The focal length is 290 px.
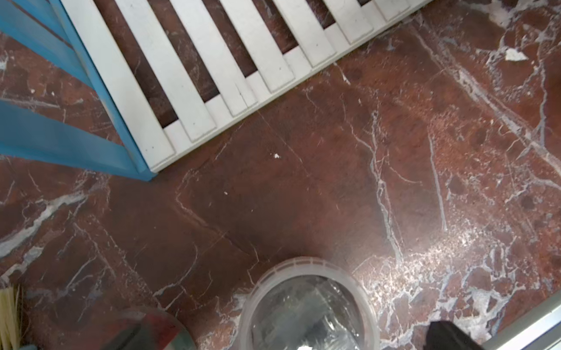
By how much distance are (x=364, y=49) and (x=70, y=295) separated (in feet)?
0.883

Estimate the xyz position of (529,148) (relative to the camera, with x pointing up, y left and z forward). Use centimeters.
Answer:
(1.9, -18.3, 20.5)

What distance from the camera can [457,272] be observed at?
0.650ft

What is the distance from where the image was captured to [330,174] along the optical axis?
0.680ft

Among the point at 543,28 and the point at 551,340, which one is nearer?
the point at 551,340

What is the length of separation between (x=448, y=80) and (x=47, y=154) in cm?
24.6

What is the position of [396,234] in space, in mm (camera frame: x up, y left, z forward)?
(-40, -83, 202)

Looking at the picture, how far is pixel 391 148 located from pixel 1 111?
20.8 cm

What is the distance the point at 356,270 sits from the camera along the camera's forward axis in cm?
20.0

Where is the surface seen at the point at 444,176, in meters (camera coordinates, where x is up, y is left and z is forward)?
(-0.001, -0.119, 0.205)

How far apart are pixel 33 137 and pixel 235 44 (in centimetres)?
13.7

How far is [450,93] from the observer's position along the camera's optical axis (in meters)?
0.210

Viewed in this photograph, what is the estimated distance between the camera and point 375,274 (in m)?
0.200

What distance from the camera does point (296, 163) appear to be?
0.684ft

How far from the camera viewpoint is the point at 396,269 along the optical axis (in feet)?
0.655

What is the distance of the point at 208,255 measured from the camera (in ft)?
0.670

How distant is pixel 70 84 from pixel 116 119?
0.061 metres

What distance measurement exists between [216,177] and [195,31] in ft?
0.316

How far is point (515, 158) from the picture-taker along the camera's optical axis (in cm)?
20.5
